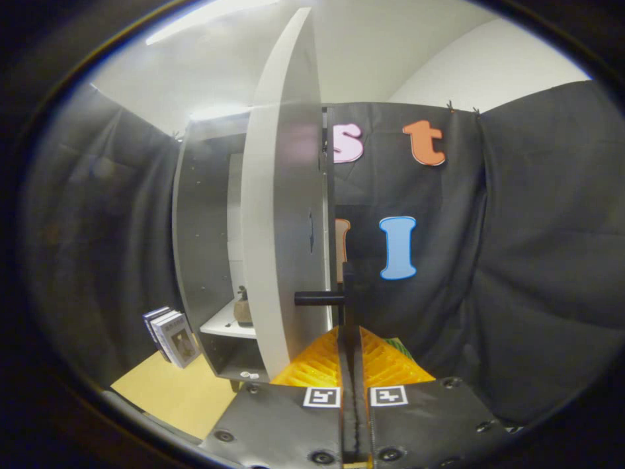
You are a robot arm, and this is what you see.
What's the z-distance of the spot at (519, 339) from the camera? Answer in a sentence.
Judging by eye, the spot at (519, 339) is 0.420 m from the camera.
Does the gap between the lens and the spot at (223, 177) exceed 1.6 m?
No
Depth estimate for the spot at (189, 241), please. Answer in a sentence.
The distance between the lens and the spot at (189, 241) is 0.502 m.
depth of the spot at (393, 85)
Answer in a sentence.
Along the camera's viewing axis, the spot at (393, 85) is 1.439 m out.
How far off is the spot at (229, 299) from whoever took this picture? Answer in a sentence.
The camera's distance to the spot at (229, 299) comes out to 0.695 m.
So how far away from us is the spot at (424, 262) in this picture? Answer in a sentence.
In this image, the depth of the spot at (424, 262) is roughly 0.770 m.
